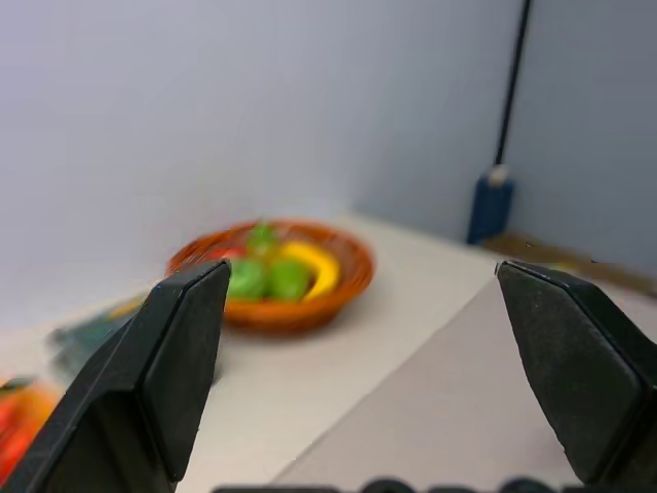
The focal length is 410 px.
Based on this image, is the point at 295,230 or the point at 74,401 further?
the point at 295,230

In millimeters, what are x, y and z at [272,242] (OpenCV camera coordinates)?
(-81, -9, 597)

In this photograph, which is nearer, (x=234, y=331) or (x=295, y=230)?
(x=234, y=331)

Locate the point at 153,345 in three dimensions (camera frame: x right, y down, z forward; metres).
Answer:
(-0.027, 0.015, 0.063)

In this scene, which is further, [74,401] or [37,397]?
[37,397]

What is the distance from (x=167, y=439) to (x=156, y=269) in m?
0.598

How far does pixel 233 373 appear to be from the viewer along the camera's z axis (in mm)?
436

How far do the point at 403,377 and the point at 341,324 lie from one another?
11.6 centimetres

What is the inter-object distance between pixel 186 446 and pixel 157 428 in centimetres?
1.4

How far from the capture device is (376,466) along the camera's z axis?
34.0 centimetres

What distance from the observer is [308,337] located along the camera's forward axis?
1.633 feet

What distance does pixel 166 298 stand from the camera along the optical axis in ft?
0.243

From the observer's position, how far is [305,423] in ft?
1.243

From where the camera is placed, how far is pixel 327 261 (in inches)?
23.17

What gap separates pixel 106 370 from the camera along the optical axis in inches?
2.37

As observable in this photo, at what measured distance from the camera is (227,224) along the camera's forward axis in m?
0.697

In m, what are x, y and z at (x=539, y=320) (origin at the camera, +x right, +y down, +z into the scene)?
(0.045, 0.015, 0.085)

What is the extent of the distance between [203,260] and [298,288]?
14.7 cm

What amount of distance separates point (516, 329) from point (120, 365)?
8.3cm

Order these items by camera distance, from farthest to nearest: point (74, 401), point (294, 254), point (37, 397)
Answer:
point (294, 254) → point (37, 397) → point (74, 401)

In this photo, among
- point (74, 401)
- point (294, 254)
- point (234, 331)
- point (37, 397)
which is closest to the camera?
point (74, 401)

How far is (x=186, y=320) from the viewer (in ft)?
0.239

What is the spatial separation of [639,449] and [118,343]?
8.4cm
